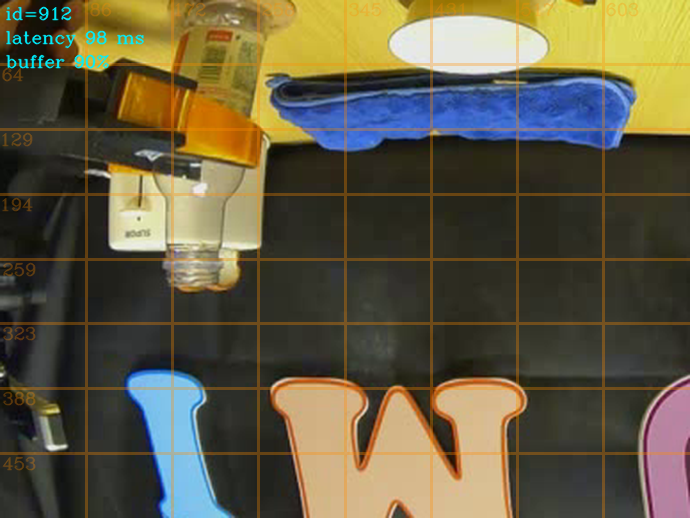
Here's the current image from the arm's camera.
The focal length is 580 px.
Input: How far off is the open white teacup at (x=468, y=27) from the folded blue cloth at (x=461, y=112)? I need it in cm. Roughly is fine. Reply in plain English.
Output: It comes to 21 centimetres.
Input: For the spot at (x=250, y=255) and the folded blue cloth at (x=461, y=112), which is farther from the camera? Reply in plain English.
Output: It's the spot at (x=250, y=255).
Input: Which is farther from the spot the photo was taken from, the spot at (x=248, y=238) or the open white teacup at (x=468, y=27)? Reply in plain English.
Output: The spot at (x=248, y=238), I'd say.
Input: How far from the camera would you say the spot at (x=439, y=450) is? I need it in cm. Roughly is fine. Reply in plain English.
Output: Maybe 65 centimetres.
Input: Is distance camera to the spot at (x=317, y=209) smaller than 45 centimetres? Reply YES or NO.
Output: NO.
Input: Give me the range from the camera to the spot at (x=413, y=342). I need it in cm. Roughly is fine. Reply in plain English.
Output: I'd estimate 68 centimetres.
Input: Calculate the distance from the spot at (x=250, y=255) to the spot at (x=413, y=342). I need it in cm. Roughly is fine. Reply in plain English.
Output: About 26 centimetres, straight-line.
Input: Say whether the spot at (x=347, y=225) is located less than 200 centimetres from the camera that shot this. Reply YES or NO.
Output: YES.
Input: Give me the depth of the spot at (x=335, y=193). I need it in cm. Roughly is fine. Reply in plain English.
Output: Maybe 74 centimetres.
